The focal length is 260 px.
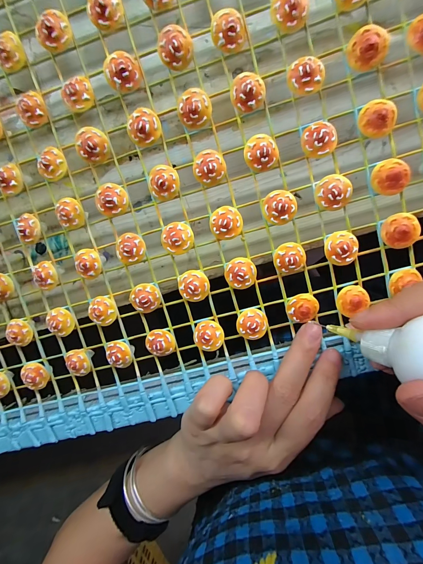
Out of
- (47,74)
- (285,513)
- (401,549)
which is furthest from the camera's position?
(47,74)

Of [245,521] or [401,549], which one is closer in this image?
[401,549]

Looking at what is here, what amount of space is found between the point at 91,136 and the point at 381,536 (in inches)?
10.97

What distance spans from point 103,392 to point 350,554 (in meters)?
0.173

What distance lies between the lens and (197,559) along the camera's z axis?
15.9cm

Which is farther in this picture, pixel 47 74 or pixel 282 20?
pixel 47 74

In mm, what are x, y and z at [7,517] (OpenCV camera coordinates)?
(-990, 1147, 1272)

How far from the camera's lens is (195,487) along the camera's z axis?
19.9cm

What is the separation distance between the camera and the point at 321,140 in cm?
14.6

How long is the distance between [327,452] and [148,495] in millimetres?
151

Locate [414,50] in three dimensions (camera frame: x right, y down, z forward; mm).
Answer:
(108, -123, 139)

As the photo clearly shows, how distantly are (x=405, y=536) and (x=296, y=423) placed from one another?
7.9 cm

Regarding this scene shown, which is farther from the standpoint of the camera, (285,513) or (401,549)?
(285,513)

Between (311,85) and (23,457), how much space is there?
5.714ft

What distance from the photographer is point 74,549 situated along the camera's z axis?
0.230 meters

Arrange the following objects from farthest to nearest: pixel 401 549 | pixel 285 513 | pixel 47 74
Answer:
pixel 47 74, pixel 285 513, pixel 401 549

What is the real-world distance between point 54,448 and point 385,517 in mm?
1677

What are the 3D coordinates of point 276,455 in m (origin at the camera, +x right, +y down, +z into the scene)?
(0.039, 0.103, 0.155)

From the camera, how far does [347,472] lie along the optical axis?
0.594 feet

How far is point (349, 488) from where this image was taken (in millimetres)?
171

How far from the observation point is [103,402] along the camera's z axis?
18.8 centimetres

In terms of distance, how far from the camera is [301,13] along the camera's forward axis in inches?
5.43

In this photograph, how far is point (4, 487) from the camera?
122.6cm
